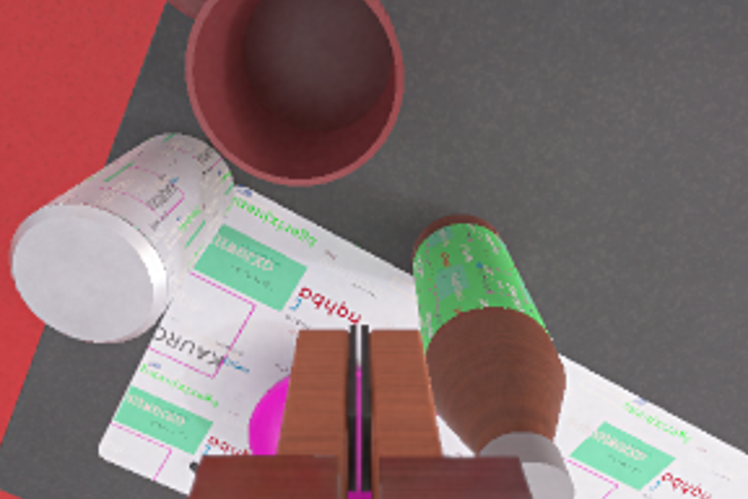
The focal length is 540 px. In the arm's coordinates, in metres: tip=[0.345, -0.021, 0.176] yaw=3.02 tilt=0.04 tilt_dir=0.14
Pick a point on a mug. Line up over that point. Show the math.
Mug: pixel (286, 66)
Spot straight below the gripper: (370, 150)
Offset right in the image: about -0.047 m
Offset up in the image: about 0.049 m
Image right, in the arm's axes = (cos(yaw), sin(yaw)) = (cos(3.02), sin(3.02)) = (-0.993, 0.121)
Image up, in the arm's axes = (-sin(yaw), cos(yaw)) = (-0.121, -0.993)
Move = offset right * image right + offset up * image up = -0.047 * (-0.993, 0.121) + 0.049 * (-0.121, -0.993) = (0.041, -0.054) m
Target = tip + move = (0.345, -0.021) + (0.041, -0.054) = (0.386, -0.075) m
Distance to move = sqrt(0.041^2 + (-0.054)^2) = 0.068 m
Lined up before moving (within 0.02 m)? 0.068 >= 0.02, so no
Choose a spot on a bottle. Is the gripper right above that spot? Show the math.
Bottle: pixel (492, 354)
Spot straight below the gripper: (370, 150)
Offset right in the image: about 0.050 m
Offset up in the image: about -0.044 m
Image right, in the arm's axes = (cos(yaw), sin(yaw)) = (cos(3.02), sin(3.02)) = (-0.993, 0.121)
Image up, in the arm's axes = (-sin(yaw), cos(yaw)) = (-0.121, -0.993)
Move = offset right * image right + offset up * image up = 0.050 * (-0.993, 0.121) + (-0.044) * (-0.121, -0.993) = (-0.044, 0.050) m
Target = tip + move = (0.345, -0.021) + (-0.044, 0.050) = (0.301, 0.029) m
Distance to move = sqrt((-0.044)^2 + 0.050^2) = 0.067 m
Lined up (within 0.02 m)? 0.067 >= 0.02, so no
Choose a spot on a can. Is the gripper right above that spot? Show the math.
Can: pixel (123, 240)
Spot straight below the gripper: (370, 150)
Offset right in the image: about -0.095 m
Offset up in the image: about -0.003 m
Image right, in the arm's axes = (cos(yaw), sin(yaw)) = (cos(3.02), sin(3.02)) = (-0.993, 0.121)
Image up, in the arm's axes = (-sin(yaw), cos(yaw)) = (-0.121, -0.993)
Move = offset right * image right + offset up * image up = -0.095 * (-0.993, 0.121) + (-0.003) * (-0.121, -0.993) = (0.095, -0.009) m
Target = tip + move = (0.345, -0.021) + (0.095, -0.009) = (0.440, -0.030) m
Distance to move = sqrt(0.095^2 + (-0.009)^2) = 0.095 m
Lined up (within 0.02 m)? 0.095 >= 0.02, so no
